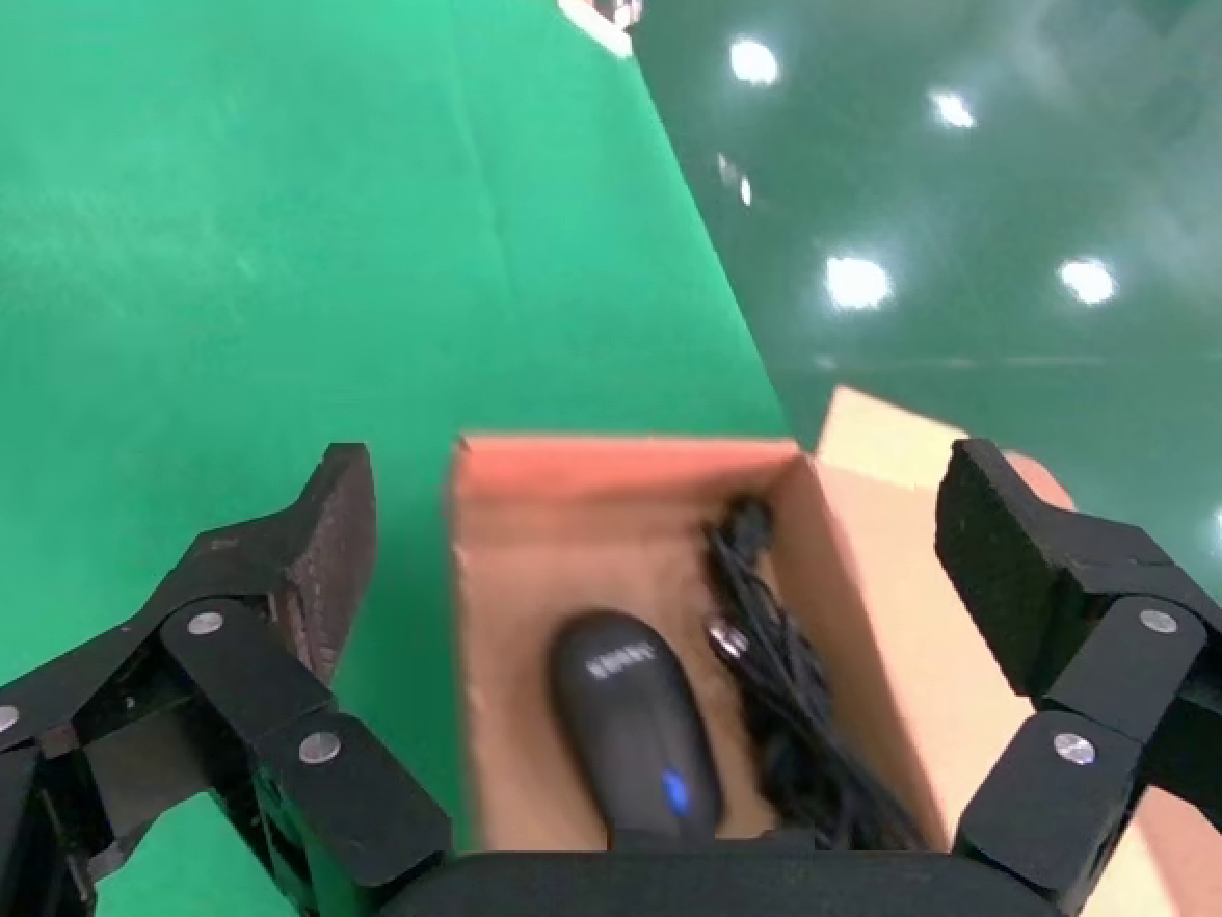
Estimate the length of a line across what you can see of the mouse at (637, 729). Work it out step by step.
Actual span ≈ 5.4 cm
Edges: (574, 752), (698, 708)
Span in pixels = sqrt((698 - 574)^2 + (752 - 708)^2) = 132 px
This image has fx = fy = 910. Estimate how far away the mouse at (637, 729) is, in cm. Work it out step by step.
Depth = focal length * actual span / span in pixels = 910 * 5.4 / 132 = 37.2 cm
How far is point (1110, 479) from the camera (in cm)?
158.1
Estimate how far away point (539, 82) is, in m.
0.649
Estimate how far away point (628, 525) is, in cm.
44.8
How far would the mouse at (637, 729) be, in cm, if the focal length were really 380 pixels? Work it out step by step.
Depth = focal length * actual span / span in pixels = 380 * 5.4 / 132 = 15.5 cm
